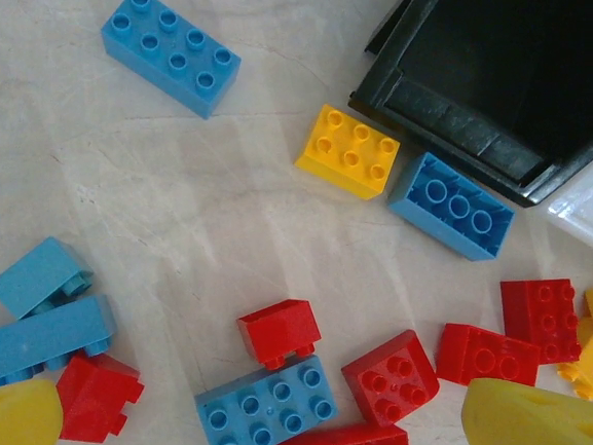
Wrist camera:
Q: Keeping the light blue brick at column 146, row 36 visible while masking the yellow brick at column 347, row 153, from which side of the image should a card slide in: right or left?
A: Right.
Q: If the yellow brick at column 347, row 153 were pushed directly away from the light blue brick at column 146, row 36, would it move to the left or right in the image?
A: Right.
